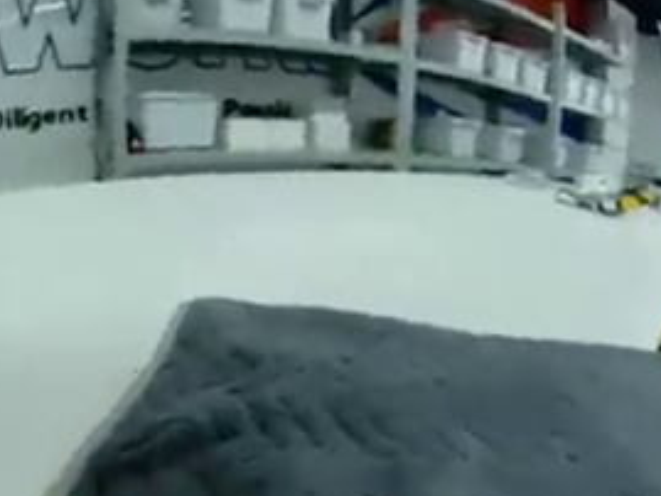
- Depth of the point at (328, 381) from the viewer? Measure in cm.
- 20.4 centimetres
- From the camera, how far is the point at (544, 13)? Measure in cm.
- 418.6 centimetres
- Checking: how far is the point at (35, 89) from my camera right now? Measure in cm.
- 226.2 centimetres
